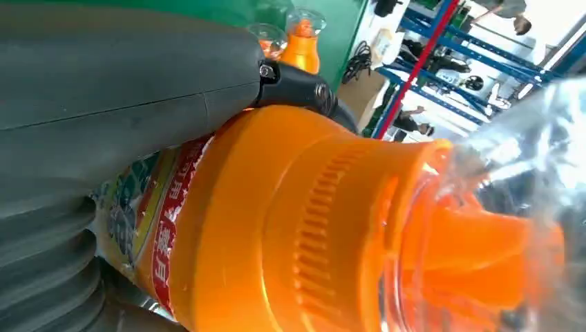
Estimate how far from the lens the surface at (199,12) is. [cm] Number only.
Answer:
30.5
